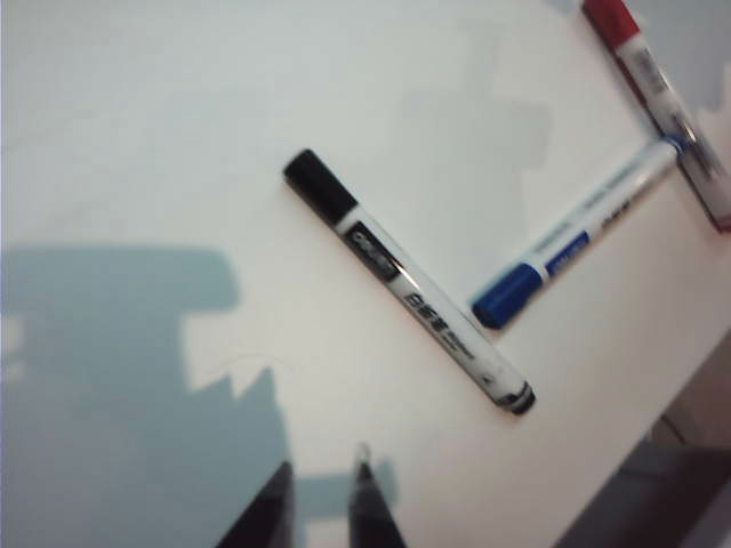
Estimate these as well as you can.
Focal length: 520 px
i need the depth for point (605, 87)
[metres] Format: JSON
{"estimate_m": 0.270}
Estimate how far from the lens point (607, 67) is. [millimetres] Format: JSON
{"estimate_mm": 272}
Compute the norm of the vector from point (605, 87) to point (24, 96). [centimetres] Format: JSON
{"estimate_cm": 26.4}
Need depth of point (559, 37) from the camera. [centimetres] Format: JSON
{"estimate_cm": 26.6}
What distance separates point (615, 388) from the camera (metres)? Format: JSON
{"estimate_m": 0.247}
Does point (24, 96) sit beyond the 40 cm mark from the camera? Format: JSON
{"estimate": false}
